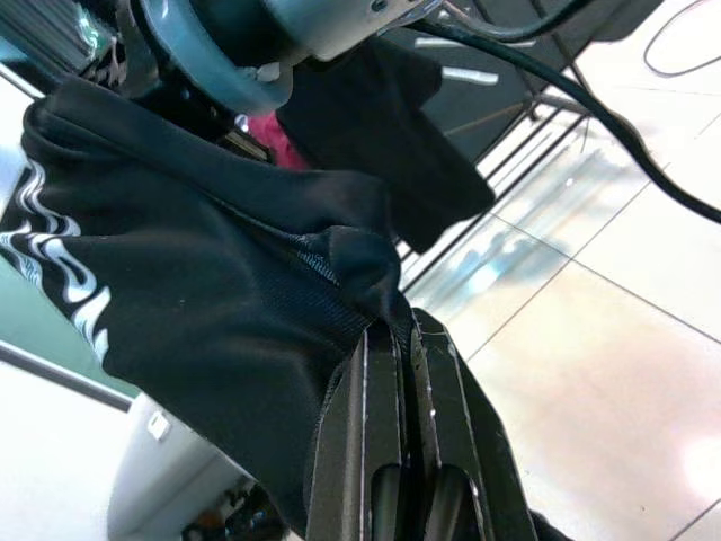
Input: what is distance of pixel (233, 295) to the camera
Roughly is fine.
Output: 117 mm
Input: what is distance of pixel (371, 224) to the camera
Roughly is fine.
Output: 112 mm
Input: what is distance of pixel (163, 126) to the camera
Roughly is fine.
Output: 126 mm
